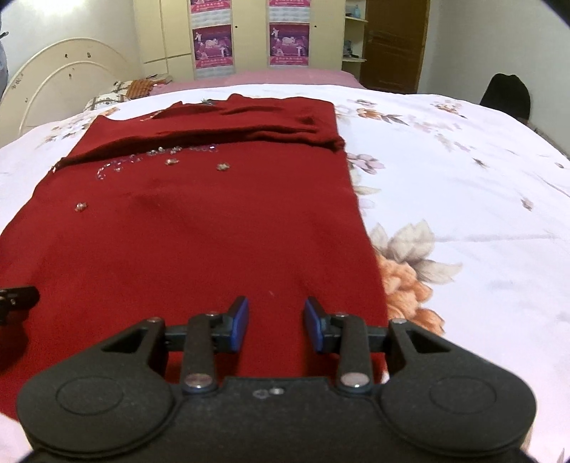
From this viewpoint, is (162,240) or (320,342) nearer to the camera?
(320,342)

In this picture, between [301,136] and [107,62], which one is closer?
[301,136]

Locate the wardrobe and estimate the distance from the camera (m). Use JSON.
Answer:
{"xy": [249, 36], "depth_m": 1.930}

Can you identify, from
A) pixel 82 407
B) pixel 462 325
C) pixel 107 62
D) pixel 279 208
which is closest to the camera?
pixel 82 407

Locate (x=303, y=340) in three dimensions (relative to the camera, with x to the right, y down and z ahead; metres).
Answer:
(0.012, 0.053, 0.137)

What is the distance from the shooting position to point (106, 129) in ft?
1.172

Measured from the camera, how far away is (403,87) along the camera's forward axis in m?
2.645

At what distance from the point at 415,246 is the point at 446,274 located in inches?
1.38

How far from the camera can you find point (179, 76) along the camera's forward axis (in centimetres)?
215.8

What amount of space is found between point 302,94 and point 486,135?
39.9 cm

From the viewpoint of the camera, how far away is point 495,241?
0.200 m

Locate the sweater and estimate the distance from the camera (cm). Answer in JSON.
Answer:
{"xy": [196, 232], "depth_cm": 19.8}

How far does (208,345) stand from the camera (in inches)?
3.00

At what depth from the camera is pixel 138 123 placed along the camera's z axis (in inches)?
14.23

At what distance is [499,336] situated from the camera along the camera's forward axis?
13.5 centimetres

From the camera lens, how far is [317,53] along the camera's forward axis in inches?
82.39

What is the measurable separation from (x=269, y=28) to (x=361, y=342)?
271.1 cm

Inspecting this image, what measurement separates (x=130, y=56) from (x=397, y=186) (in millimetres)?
2672

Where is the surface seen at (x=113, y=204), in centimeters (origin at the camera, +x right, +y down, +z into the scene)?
(-16.6, -3.7, 22.5)
